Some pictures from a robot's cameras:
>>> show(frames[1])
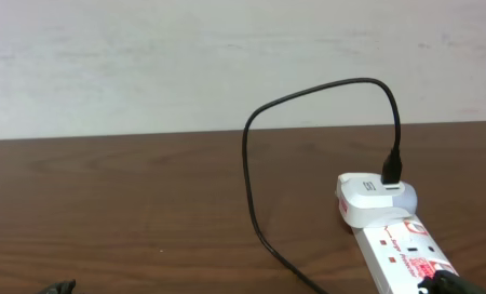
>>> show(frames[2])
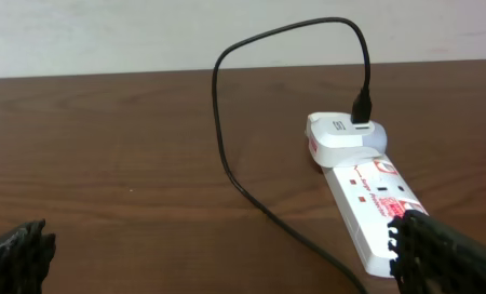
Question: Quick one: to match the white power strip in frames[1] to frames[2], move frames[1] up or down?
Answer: up

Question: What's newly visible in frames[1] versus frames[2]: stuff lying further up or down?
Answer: up

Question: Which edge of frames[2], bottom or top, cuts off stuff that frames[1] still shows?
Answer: top

